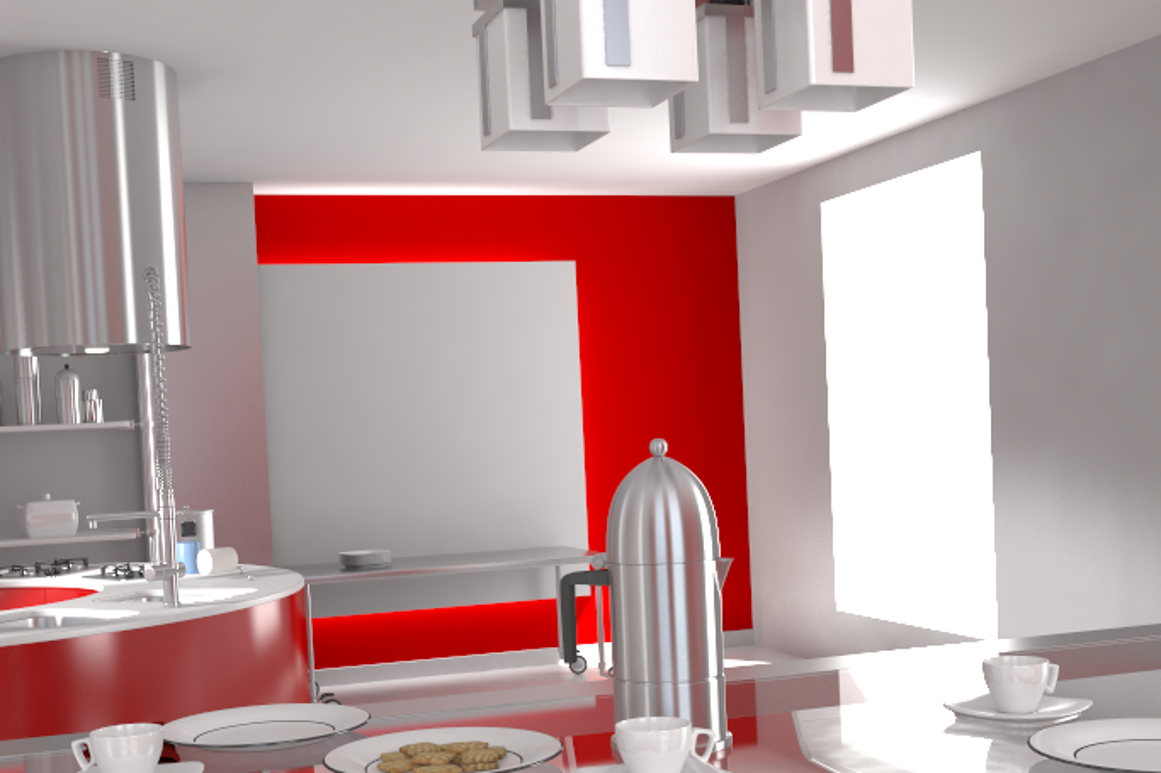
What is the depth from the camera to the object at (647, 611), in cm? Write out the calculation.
Opposite edges: (653, 439), (653, 715)
Physical size parallel to the image plane: about 25.7 cm
Size in the image = 715 - 439 = 276 px
Focal length: about 1510 px
Depth = focal length * physical size / size in the image = 1510 * 25.7 / 276 = 140.6 cm
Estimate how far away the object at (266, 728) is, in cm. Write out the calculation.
Opposite edges: (162, 731), (367, 720)
Physical size parallel to the image plane: about 20.9 cm
Size in the image = sqrt((367 - 162)^2 + (731 - 720)^2) = 205 px
Depth = focal length * physical size / size in the image = 1510 * 20.9 / 205 = 153.9 cm
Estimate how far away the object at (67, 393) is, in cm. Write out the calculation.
Opposite edges: (65, 363), (71, 424)
Physical size parallel to the image plane: about 27.8 cm
Size in the image = sqrt((71 - 65)^2 + (424 - 363)^2) = 61 px
Depth = focal length * physical size / size in the image = 1510 * 27.8 / 61 = 688.2 cm
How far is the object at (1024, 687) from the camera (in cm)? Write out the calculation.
Opposite edges: (984, 677), (1056, 677)
Physical size parallel to the image plane: about 7.0 cm
Size in the image = 1056 - 984 = 72 px
Depth = focal length * physical size / size in the image = 1510 * 7.0 / 72 = 146.8 cm
